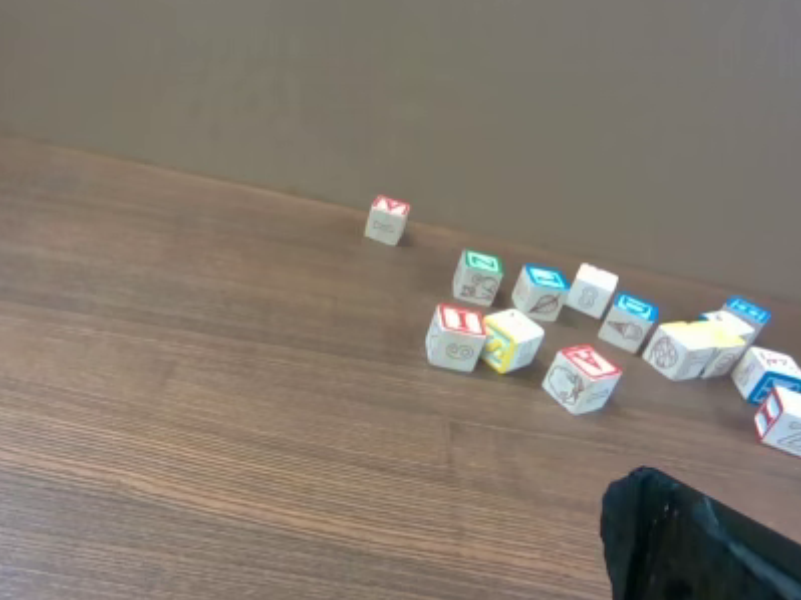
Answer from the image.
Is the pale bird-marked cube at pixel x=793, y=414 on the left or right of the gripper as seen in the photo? right
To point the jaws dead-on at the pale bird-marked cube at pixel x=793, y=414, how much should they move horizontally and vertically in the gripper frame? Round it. right: 31 cm, down: 19 cm
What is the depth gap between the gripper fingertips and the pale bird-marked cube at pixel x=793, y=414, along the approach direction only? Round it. 26 cm
